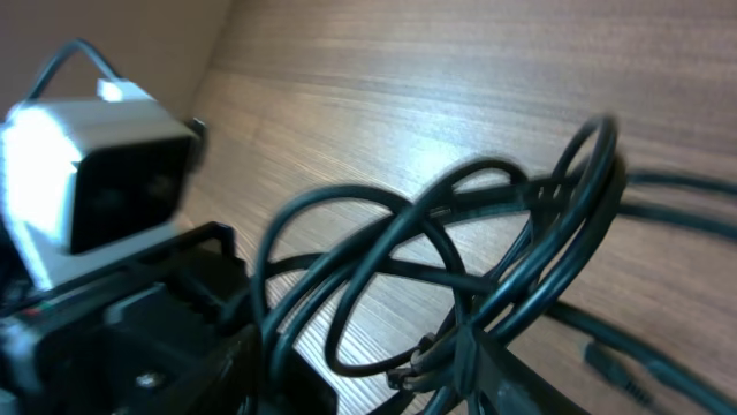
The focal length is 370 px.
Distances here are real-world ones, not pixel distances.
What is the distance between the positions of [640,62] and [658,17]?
0.039 metres

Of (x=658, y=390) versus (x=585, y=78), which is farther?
(x=585, y=78)

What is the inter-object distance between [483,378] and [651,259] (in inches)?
10.55

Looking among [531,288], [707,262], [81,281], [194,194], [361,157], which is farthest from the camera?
[194,194]

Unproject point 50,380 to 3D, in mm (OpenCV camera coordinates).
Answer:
(-96, 53, 113)

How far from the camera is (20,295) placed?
0.149 metres

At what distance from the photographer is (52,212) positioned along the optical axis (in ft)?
0.365

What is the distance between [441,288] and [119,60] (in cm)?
67.5

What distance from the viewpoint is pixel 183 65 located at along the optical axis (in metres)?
0.727

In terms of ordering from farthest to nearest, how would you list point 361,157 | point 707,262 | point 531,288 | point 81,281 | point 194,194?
point 194,194
point 361,157
point 707,262
point 81,281
point 531,288

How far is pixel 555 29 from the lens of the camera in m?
0.349

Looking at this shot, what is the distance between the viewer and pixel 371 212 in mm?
435

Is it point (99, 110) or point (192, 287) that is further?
point (192, 287)

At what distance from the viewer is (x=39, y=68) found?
1.920ft

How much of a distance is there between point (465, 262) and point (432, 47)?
24.9cm

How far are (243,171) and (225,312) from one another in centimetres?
49.8

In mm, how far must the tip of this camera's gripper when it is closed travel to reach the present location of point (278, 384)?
47

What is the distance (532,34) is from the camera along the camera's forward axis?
1.187 feet

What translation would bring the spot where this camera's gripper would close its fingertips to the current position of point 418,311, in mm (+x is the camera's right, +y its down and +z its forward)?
(54, 71, 279)

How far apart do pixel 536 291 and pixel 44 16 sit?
778 millimetres

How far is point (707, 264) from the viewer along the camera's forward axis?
0.254 metres

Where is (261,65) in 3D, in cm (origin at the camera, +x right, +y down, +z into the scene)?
(-17.6, -24.2, 63.8)

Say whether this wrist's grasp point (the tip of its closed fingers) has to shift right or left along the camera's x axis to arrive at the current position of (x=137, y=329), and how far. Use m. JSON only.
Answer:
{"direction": "left", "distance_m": 0.073}

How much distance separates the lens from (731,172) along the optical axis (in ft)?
0.839

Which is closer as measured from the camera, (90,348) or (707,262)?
(90,348)

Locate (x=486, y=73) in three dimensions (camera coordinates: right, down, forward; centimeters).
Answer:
(12.5, -13.7, 38.3)

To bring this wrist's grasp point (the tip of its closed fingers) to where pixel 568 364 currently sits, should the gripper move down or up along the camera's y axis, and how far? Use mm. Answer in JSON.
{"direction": "down", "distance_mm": 89}
